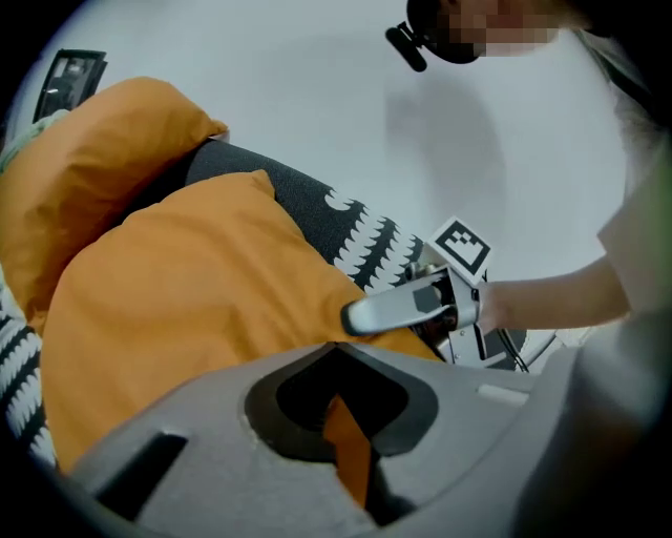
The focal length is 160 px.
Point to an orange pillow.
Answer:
[190,294]

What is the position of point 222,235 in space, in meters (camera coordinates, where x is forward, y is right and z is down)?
(0.121, -0.101, -0.028)

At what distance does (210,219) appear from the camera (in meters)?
0.12

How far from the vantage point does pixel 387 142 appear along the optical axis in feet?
0.87

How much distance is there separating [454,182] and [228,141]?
53.1cm

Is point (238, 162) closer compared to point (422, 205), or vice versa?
point (238, 162)

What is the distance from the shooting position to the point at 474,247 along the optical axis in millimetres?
132

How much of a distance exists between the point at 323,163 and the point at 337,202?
4.47 inches

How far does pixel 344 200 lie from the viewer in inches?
10.22

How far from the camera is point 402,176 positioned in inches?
11.15

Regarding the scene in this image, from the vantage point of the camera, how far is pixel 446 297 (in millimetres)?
126

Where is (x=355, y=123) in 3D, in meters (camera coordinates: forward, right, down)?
(0.257, 0.037, -0.293)

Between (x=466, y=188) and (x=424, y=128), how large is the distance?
0.16m

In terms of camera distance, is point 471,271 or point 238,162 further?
point 238,162

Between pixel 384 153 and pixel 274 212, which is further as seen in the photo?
pixel 384 153

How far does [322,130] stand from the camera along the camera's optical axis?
268 millimetres

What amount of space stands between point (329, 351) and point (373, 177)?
1.037 feet

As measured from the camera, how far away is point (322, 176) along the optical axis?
0.30 meters
